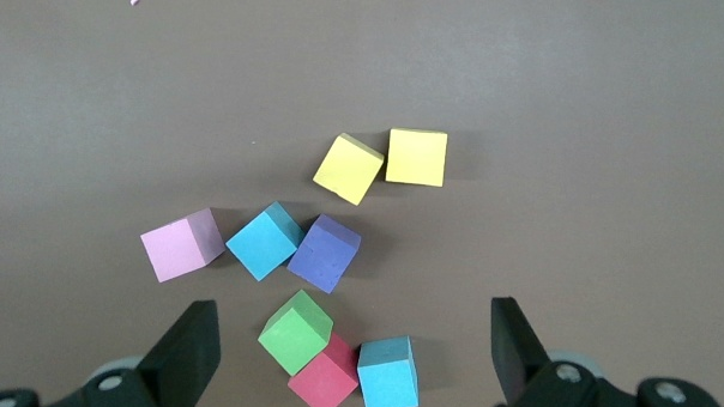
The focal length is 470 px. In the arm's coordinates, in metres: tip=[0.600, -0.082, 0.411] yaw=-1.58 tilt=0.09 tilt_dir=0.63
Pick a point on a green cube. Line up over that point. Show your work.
Green cube: at (296, 332)
Where the gripper would land: (391, 175)
Gap right in the picture ≈ -0.112 m
Gap up in the picture ≈ -0.181 m
Picture right, in the arm's axes = (cos(yaw), sin(yaw)) = (cos(-1.58), sin(-1.58)) = (-0.009, -1.000)
Picture up, in the arm's axes = (-sin(yaw), cos(yaw)) = (1.000, -0.009)
Move = gap right * picture right + gap up * picture up = -0.112 * (-0.009, -1.000) + (-0.181) * (1.000, -0.009) = (-0.180, 0.114) m
Goal = tip + move = (0.600, -0.082) + (-0.180, 0.114) = (0.420, 0.032) m
Distance to move = sqrt((-0.180)^2 + 0.114^2) = 0.213 m
Lined up before the move (within 0.02 m)? 0.213 >= 0.02, so no
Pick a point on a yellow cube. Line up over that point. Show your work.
Yellow cube: at (350, 166)
Where the gripper would land: (391, 175)
Gap right in the picture ≈ -0.045 m
Gap up in the picture ≈ 0.011 m
Picture right, in the arm's axes = (cos(yaw), sin(yaw)) = (cos(-1.58), sin(-1.58)) = (-0.009, -1.000)
Picture up, in the arm's axes = (-sin(yaw), cos(yaw)) = (1.000, -0.009)
Move = gap right * picture right + gap up * picture up = -0.045 * (-0.009, -1.000) + 0.011 * (1.000, -0.009) = (0.011, 0.045) m
Goal = tip + move = (0.600, -0.082) + (0.011, 0.045) = (0.611, -0.037) m
Distance to move = sqrt(0.011^2 + 0.045^2) = 0.046 m
Lined up before the move (within 0.02 m)? 0.046 >= 0.02, so no
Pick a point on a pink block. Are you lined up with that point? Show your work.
Pink block: at (326, 382)
Where the gripper would land: (391, 175)
Gap right in the picture ≈ -0.080 m
Gap up in the picture ≈ -0.243 m
Picture right, in the arm's axes = (cos(yaw), sin(yaw)) = (cos(-1.58), sin(-1.58)) = (-0.009, -1.000)
Picture up, in the arm's axes = (-sin(yaw), cos(yaw)) = (1.000, -0.009)
Move = gap right * picture right + gap up * picture up = -0.080 * (-0.009, -1.000) + (-0.243) * (1.000, -0.009) = (-0.242, 0.082) m
Goal = tip + move = (0.600, -0.082) + (-0.242, 0.082) = (0.358, 0.000) m
Distance to move = sqrt((-0.242)^2 + 0.082^2) = 0.256 m
Lined up (within 0.02 m)? 0.256 >= 0.02, so no
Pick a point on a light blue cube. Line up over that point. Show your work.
Light blue cube: at (387, 364)
Where the gripper would land: (391, 175)
Gap right in the picture ≈ -0.008 m
Gap up in the picture ≈ -0.223 m
Picture right, in the arm's axes = (cos(yaw), sin(yaw)) = (cos(-1.58), sin(-1.58)) = (-0.009, -1.000)
Picture up, in the arm's axes = (-sin(yaw), cos(yaw)) = (1.000, -0.009)
Move = gap right * picture right + gap up * picture up = -0.008 * (-0.009, -1.000) + (-0.223) * (1.000, -0.009) = (-0.223, 0.010) m
Goal = tip + move = (0.600, -0.082) + (-0.223, 0.010) = (0.377, -0.072) m
Distance to move = sqrt((-0.223)^2 + 0.010^2) = 0.223 m
Lined up before the move (within 0.02 m)? 0.223 >= 0.02, so no
